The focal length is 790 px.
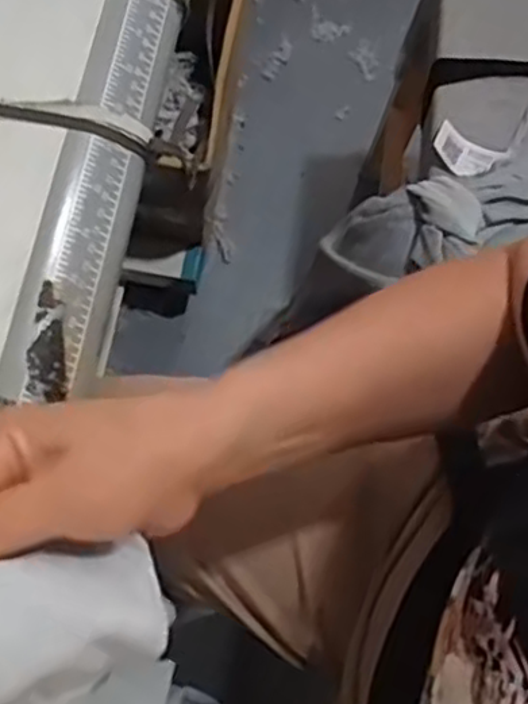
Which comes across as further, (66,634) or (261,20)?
(261,20)

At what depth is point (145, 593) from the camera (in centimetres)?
32.3

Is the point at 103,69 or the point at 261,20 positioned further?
the point at 261,20

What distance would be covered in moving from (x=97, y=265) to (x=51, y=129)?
0.257 ft

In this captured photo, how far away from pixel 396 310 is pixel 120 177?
0.162 metres

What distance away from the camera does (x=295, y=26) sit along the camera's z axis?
1.293 m

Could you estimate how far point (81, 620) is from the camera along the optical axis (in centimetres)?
30.2

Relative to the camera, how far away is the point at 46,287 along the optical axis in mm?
388

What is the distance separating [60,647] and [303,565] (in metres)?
0.250

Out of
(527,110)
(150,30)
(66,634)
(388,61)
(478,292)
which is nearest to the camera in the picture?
(66,634)

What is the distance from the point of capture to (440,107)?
2.499 ft

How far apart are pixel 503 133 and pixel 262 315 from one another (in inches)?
20.89

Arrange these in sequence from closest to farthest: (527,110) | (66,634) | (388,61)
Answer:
1. (66,634)
2. (527,110)
3. (388,61)

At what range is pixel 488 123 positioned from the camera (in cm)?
74.8

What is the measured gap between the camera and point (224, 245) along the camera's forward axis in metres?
1.205

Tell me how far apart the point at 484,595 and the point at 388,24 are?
3.888ft

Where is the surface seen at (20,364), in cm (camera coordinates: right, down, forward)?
(-11.7, 0.5, 38.0)

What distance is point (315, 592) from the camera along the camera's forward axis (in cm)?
53.0

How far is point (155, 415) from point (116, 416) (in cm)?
1.6

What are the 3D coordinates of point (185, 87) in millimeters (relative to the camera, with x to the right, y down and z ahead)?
(-105, -356, 1015)

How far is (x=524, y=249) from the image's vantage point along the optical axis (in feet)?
1.304

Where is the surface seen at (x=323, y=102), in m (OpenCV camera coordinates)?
(0.102, -0.422, 1.289)

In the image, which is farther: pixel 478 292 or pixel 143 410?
pixel 478 292
